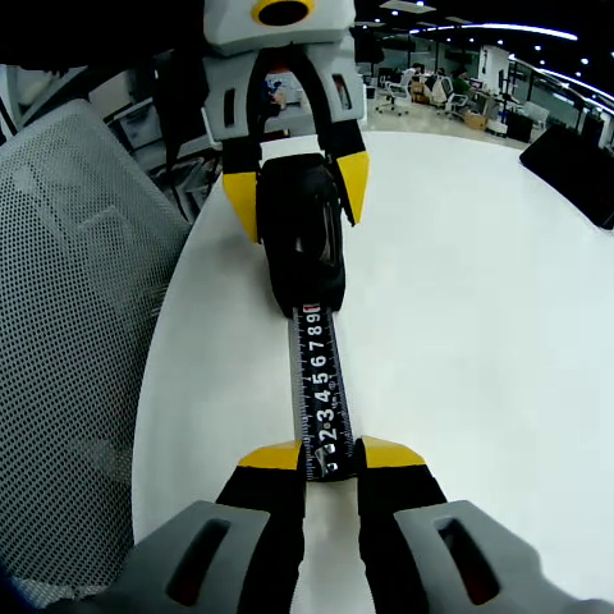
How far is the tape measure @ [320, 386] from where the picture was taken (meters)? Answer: 0.136 m
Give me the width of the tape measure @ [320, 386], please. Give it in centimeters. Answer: 2.3 cm
